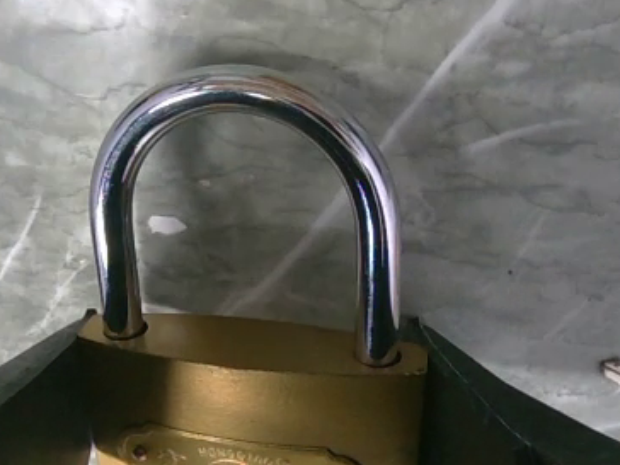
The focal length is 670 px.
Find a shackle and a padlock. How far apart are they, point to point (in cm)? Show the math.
Shackle: pixel (208, 91), depth ≈ 10.7 cm
Padlock: pixel (258, 440), depth ≈ 11.9 cm
Difference in the image plane ≈ 6.0 cm
Depth difference = 11.9 − 10.7 = 1.2 cm
Distance = √(difference in the image plane² + depth difference²) = √(6.0² + 1.2²) = 6.1 cm
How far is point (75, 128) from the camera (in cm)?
13.2
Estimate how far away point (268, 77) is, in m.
0.11
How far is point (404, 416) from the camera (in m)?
0.12
